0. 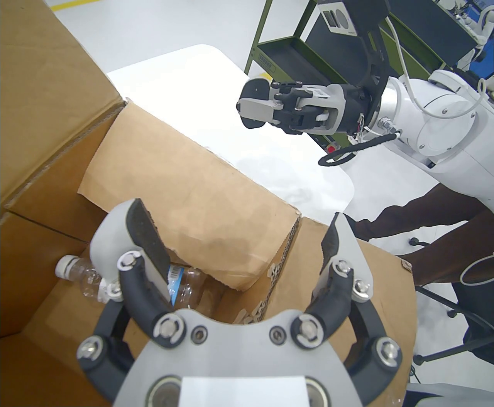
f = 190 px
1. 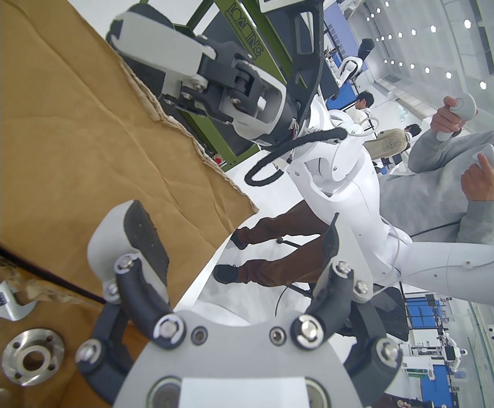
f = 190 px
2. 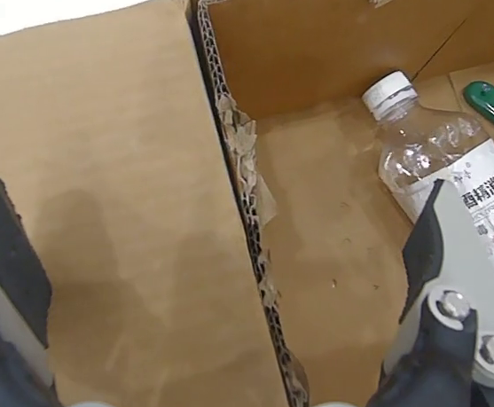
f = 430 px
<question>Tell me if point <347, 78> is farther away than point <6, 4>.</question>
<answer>No.</answer>
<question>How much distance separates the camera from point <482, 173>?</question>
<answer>Roughly 23.7 cm.</answer>
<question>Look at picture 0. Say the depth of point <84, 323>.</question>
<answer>Roughly 24.3 cm.</answer>
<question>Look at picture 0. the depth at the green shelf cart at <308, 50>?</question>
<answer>Roughly 98.1 cm.</answer>
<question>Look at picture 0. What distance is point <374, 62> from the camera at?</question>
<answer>Roughly 18.3 cm.</answer>
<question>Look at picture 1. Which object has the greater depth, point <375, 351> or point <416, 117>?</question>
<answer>Point <416, 117>.</answer>
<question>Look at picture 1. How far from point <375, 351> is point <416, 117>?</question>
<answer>Roughly 635.3 cm.</answer>
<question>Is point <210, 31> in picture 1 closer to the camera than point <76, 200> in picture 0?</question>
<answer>No.</answer>
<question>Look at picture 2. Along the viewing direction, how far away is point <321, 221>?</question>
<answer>Roughly 30.4 cm.</answer>
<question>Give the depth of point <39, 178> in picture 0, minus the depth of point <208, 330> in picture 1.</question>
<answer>9.1 cm.</answer>
